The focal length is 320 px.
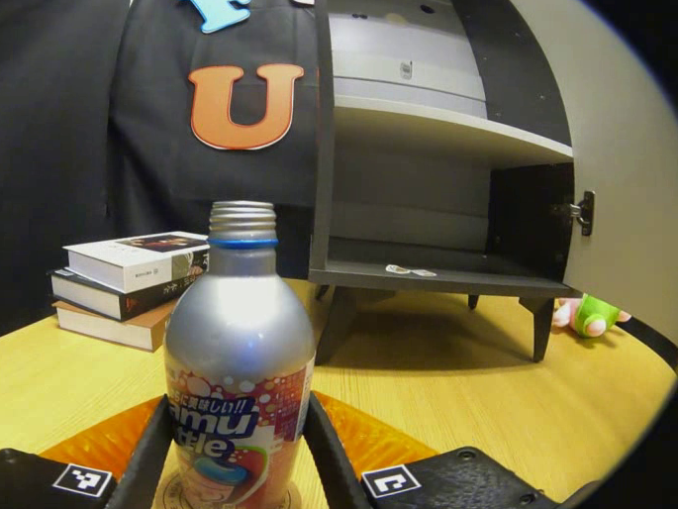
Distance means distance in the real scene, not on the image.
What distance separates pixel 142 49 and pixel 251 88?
1.322 ft

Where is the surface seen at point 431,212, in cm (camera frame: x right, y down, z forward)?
(17.5, -8.6, 57.0)

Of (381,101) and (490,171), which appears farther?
(490,171)

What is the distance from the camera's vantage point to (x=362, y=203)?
0.56 meters

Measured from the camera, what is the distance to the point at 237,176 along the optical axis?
0.71 meters

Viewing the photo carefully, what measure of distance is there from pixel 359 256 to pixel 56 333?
0.43 m

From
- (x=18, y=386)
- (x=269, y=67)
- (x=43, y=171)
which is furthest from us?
(x=269, y=67)

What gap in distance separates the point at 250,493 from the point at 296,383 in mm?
69

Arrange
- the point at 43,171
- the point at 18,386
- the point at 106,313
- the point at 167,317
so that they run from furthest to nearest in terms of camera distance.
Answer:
1. the point at 43,171
2. the point at 167,317
3. the point at 106,313
4. the point at 18,386

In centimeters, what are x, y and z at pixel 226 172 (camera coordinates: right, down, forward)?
(-26.3, -22.8, 70.5)

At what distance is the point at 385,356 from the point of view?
40.2 centimetres

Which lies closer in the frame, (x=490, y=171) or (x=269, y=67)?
(x=490, y=171)

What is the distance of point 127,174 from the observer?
689 mm

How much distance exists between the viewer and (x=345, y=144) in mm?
483

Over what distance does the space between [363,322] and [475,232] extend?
0.30m

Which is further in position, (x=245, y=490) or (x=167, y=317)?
(x=167, y=317)

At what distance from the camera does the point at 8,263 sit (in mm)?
407

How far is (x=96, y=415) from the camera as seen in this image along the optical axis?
180mm

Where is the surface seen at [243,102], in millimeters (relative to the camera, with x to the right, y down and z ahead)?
(-212, -438, 688)

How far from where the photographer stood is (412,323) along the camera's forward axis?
51.9cm

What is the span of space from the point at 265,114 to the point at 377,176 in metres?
0.36

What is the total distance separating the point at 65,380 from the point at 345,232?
1.618 ft

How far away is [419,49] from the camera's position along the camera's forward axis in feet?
1.75
